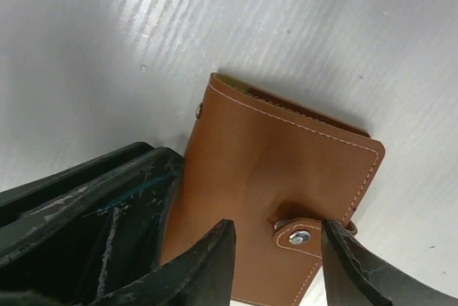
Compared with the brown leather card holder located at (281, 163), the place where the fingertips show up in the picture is lower.
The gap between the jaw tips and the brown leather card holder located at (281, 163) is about 1.0 in.
